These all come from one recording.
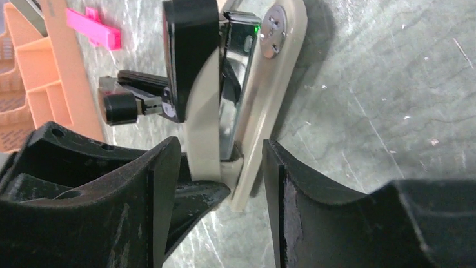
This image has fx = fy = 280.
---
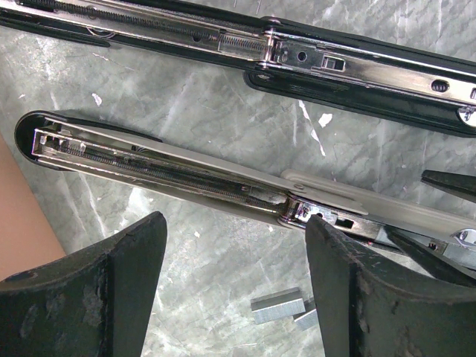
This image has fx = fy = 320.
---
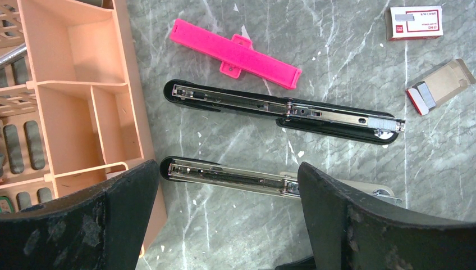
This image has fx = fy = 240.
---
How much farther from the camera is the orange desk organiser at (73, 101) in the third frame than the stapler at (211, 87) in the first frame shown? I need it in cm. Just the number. 10.1
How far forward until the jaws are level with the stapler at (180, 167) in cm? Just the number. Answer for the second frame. 3.2
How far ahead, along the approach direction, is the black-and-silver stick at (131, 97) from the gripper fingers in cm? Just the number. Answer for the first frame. 7.5
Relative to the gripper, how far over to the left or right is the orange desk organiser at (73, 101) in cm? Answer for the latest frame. left by 16.5
